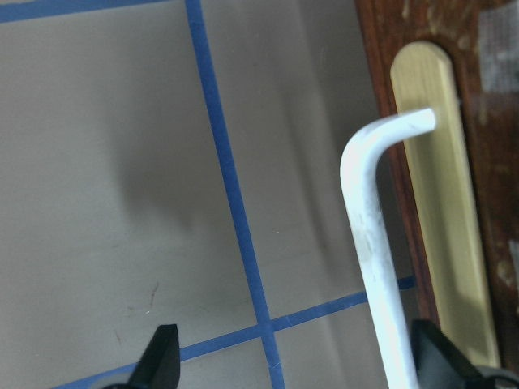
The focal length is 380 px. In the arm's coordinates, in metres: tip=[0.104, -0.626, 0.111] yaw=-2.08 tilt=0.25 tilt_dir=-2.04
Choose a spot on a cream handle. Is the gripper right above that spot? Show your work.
Cream handle: at (369, 228)
Going straight down, the gripper lands at: (241, 260)
Offset right in the picture ~ 0.029 m
Offset up in the picture ~ 0.045 m
Picture right, in the arm's axes = (cos(yaw), sin(yaw)) = (cos(-2.08), sin(-2.08)) = (-0.487, -0.873)
Picture up, in the arm's axes = (-sin(yaw), cos(yaw)) = (0.873, -0.487)
Move = offset right * picture right + offset up * picture up = 0.029 * (-0.487, -0.873) + 0.045 * (0.873, -0.487) = (0.025, -0.047) m
Target = tip + move = (0.104, -0.626) + (0.025, -0.047) = (0.129, -0.673) m
Length of the move = sqrt(0.025**2 + (-0.047)**2) = 0.053 m
Lined up (within 0.02 m)? 0.053 >= 0.02, so no
